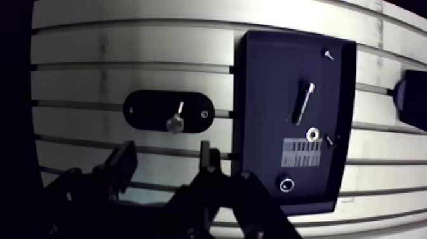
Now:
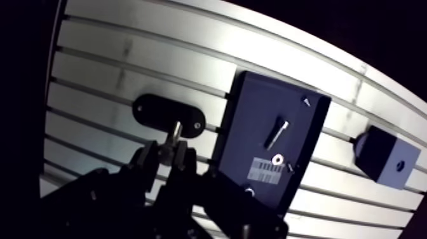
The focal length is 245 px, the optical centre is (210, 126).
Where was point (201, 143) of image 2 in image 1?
[214, 135]
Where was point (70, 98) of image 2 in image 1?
[56, 119]
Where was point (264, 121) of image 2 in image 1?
[284, 90]
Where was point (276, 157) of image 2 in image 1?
[310, 132]
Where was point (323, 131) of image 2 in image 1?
[357, 89]
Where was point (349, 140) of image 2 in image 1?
[387, 93]
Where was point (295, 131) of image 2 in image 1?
[325, 94]
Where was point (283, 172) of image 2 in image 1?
[323, 149]
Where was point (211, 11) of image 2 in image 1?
out of view
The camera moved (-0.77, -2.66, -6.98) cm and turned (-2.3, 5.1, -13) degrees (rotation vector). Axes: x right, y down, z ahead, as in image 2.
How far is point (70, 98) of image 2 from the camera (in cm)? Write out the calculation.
Match in image 1: (56, 119)
Lens distortion: too large to triangulate
Estimated depth ≈ 32.8 cm
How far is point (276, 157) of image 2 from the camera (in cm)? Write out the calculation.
Match in image 1: (310, 132)
Lens distortion: too large to triangulate
Estimated depth ≈ 34.7 cm
